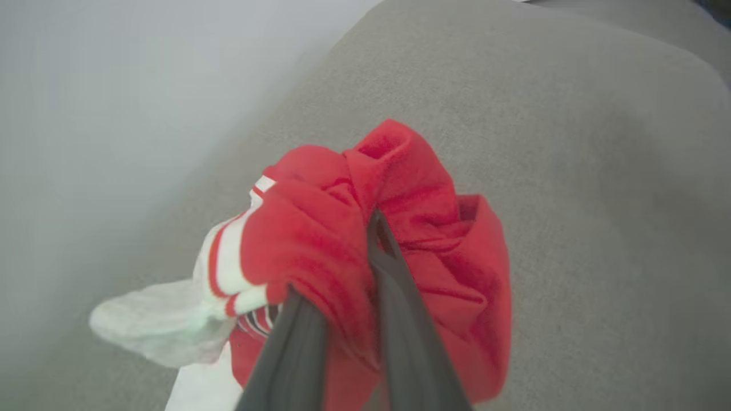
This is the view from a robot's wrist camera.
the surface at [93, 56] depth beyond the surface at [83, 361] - 7cm.
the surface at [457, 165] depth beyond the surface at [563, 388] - 10cm.
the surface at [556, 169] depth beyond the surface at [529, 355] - 8cm.
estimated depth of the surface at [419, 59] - 40cm.
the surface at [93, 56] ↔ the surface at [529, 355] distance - 51cm.
